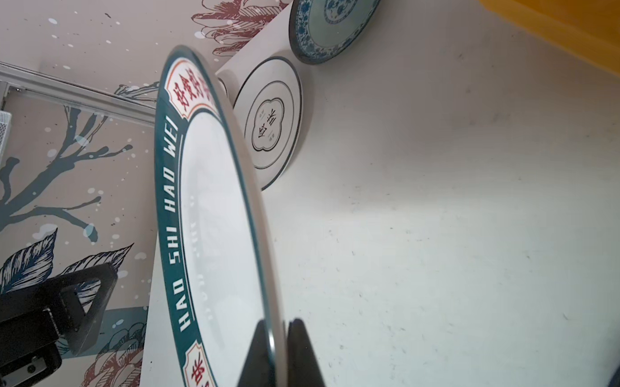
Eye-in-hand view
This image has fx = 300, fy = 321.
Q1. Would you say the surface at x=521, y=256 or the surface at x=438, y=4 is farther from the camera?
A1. surface at x=438, y=4

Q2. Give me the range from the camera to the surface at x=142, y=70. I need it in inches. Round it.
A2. 24

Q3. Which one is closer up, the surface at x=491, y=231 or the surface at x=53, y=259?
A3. surface at x=491, y=231

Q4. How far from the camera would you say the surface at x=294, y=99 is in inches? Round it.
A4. 15

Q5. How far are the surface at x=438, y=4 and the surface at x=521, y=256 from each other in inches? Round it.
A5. 8

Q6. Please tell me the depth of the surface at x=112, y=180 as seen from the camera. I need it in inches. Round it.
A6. 28

